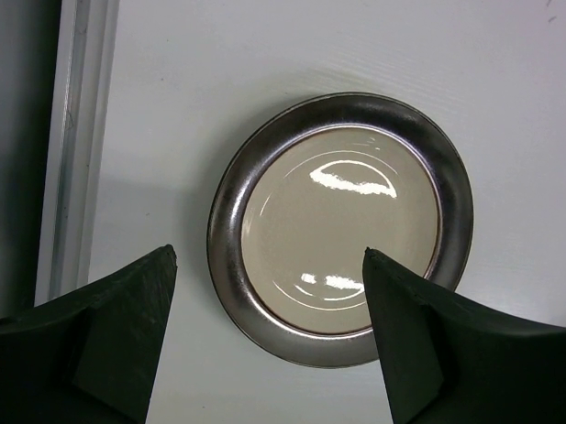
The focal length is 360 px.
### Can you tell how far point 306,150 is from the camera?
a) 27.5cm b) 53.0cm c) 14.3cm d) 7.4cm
a)

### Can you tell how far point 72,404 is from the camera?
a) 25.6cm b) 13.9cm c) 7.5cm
c)

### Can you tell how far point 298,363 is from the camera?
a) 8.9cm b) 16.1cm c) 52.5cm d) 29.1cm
d)

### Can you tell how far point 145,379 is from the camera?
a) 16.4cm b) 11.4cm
b)

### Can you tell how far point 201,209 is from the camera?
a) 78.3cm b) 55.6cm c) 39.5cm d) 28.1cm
d)

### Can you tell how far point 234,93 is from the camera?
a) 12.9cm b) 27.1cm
b)

